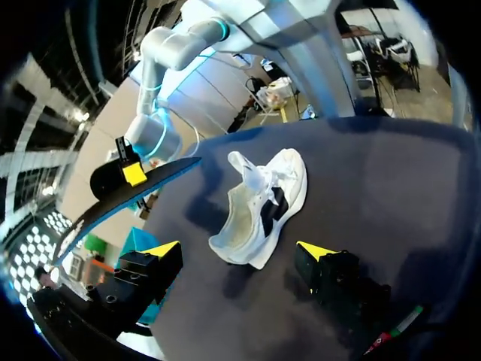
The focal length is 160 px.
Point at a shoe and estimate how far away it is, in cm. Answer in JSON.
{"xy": [269, 195], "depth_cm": 29.4}
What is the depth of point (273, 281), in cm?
27.0
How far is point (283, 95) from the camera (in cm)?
206.3
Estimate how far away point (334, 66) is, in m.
0.443
